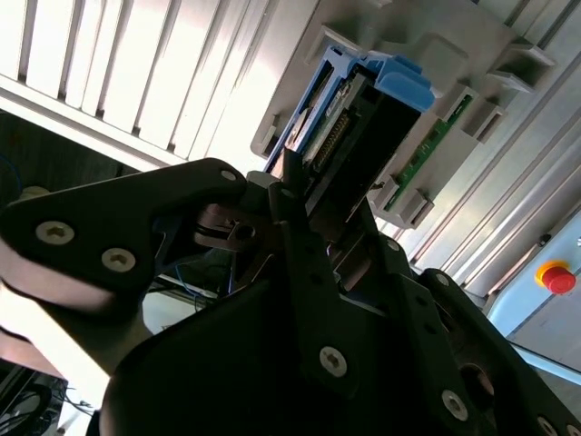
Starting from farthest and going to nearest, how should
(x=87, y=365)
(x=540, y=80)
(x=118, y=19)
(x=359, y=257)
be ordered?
(x=118, y=19), (x=540, y=80), (x=359, y=257), (x=87, y=365)

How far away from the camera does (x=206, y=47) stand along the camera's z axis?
33.9 centimetres

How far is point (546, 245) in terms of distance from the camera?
0.391 meters

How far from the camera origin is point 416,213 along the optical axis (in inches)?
14.98

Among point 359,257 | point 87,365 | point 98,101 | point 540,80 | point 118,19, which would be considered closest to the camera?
point 87,365

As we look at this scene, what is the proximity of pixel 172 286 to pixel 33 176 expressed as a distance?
0.638 meters

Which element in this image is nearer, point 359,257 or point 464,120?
point 359,257

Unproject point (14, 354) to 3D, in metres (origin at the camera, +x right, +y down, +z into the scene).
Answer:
(-0.063, 0.032, 0.081)

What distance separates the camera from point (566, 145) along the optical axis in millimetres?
372

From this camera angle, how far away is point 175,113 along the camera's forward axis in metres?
0.370

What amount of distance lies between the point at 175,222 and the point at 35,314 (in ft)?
0.126

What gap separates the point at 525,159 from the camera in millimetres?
380

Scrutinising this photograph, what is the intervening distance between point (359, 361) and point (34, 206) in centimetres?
7.3

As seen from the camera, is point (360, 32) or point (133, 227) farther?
point (360, 32)

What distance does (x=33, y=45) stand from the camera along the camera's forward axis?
0.343 meters

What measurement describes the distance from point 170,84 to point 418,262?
0.348 metres

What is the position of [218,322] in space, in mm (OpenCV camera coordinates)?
(-14, 21, 71)

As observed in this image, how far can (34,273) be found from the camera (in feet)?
0.210

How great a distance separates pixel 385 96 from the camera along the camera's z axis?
0.381ft

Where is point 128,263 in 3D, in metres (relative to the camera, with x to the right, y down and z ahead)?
(-0.032, 0.009, 0.071)

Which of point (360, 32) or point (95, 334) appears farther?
point (360, 32)

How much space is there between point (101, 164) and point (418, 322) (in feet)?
4.497

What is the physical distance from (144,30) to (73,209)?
0.323 metres
